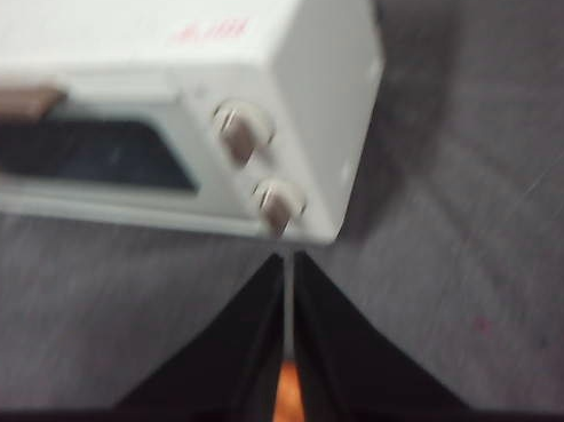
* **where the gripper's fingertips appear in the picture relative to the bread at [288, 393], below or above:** Above.
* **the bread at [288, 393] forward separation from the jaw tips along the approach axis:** 13.5 cm.
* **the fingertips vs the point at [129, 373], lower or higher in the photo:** Higher.
